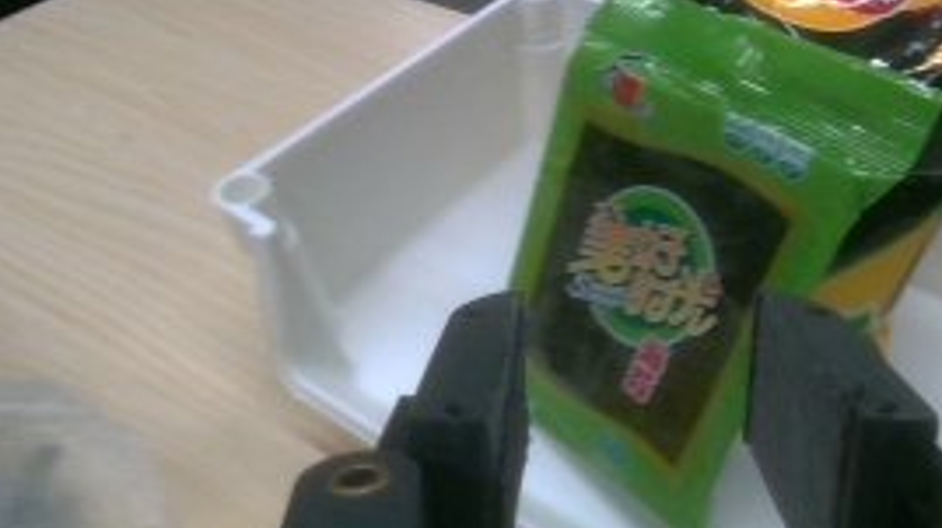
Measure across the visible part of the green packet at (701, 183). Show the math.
Actual span ≈ 14.6 cm
Edge pixels: (564, 437), (783, 34)
Span in the image = √((783 − 564)² + (437 − 34)²) = 459 px
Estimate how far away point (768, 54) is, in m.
0.21
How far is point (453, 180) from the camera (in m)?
0.36
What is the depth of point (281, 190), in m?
0.28
